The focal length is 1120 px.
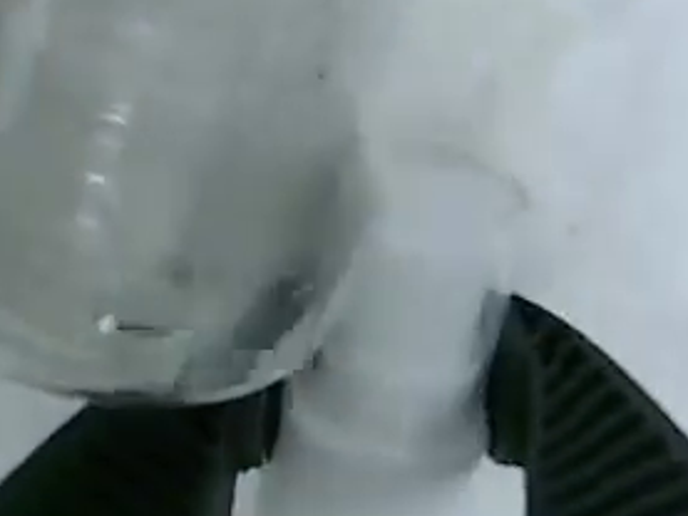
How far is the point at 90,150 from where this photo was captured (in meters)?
0.127

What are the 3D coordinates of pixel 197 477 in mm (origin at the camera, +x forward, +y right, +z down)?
(106, -13, 20)

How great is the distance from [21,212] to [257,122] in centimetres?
3.0

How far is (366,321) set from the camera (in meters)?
0.125

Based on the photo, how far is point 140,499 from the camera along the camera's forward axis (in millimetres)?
102

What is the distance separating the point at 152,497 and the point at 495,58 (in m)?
0.057

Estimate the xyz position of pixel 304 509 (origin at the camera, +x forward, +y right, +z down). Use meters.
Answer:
(0.136, -0.005, 0.030)

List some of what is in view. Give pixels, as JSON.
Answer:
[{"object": "clear bottle", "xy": [98, 38]}]

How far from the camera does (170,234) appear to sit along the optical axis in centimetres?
13.1

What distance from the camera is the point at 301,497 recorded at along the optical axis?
0.135m

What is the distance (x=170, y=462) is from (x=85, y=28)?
47 millimetres

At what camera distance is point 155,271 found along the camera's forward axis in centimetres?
13.3

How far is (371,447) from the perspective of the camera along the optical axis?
0.131 meters

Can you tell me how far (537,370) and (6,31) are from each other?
0.222 ft

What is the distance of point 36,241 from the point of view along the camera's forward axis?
0.133 meters
